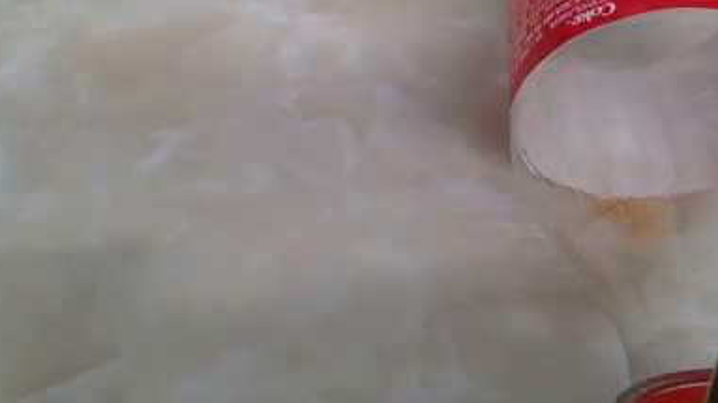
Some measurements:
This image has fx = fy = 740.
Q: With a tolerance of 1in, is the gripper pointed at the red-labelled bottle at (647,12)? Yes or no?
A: no
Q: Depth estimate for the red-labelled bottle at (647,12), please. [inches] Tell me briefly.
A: Roughly 5.5in from the viewpoint.
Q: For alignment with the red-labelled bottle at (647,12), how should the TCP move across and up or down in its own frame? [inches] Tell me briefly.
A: Move 2.3in right and 1.1in up.
